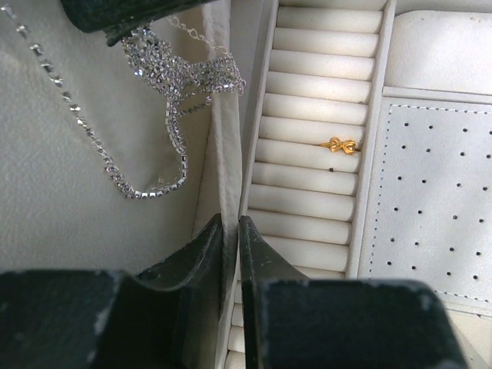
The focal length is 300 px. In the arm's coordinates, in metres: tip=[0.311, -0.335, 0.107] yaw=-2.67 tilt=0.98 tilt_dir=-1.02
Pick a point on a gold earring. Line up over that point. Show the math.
Gold earring: at (335, 145)
Where the gripper would land: (232, 222)
Offset right in the image ≈ 0.053 m
Offset up in the image ≈ 0.043 m
Image right, in the arm's axes = (cos(yaw), sin(yaw)) = (cos(-2.67), sin(-2.67)) = (-0.891, -0.454)
Image up, in the arm's axes = (-sin(yaw), cos(yaw)) = (0.454, -0.891)
Move = offset right · image right + offset up · image up = 0.053 · (-0.891, -0.454) + 0.043 · (0.454, -0.891) = (-0.028, -0.062) m
Goal = tip + move = (0.311, -0.335) + (-0.028, -0.062) = (0.283, -0.397) m
Length of the move = √((-0.028)² + (-0.062)²) = 0.068 m
Lined up before the move (within 0.02 m)? 0.068 ≥ 0.02, so no
